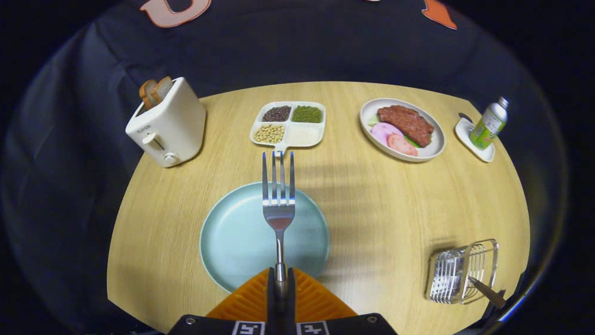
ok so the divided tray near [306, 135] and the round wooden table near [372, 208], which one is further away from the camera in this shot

The divided tray

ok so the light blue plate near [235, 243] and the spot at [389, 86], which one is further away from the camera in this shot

The spot at [389, 86]

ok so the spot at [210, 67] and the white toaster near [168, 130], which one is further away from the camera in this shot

The spot at [210, 67]

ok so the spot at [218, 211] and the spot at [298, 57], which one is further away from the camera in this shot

The spot at [298, 57]

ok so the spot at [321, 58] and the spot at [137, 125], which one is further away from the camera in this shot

The spot at [321, 58]

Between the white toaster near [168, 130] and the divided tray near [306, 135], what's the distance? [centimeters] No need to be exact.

29cm

